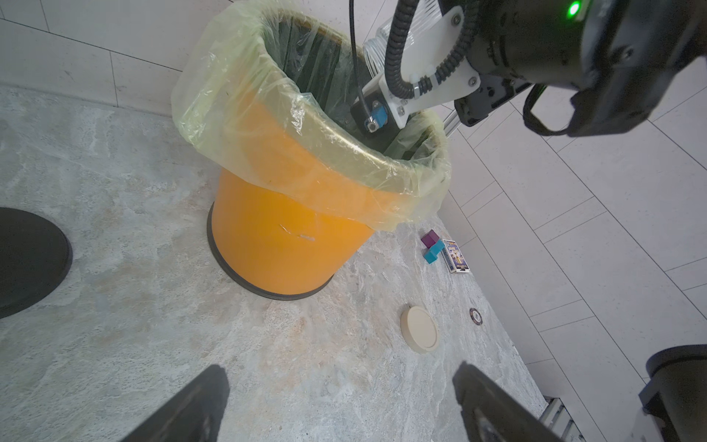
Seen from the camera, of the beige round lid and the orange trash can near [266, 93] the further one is the beige round lid.
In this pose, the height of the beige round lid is 1.7 centimetres.
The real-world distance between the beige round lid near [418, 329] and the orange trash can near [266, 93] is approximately 43.4 centimetres.
